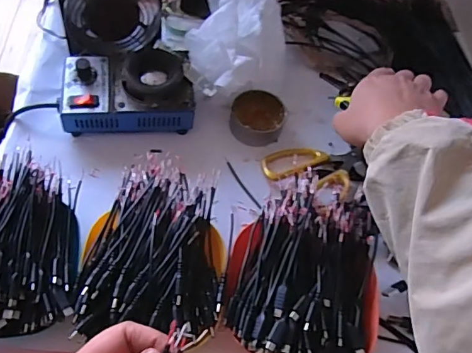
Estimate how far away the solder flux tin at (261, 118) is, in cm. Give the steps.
Opposite edges: (229, 117), (285, 117)
Real span ≈ 6.7 cm
Apparent span = 285 - 229 = 56 px
Focal length ≈ 460 px
Distance from the camera = focal length · real span / apparent span = 460 · 6.7 / 56 = 55.0 cm
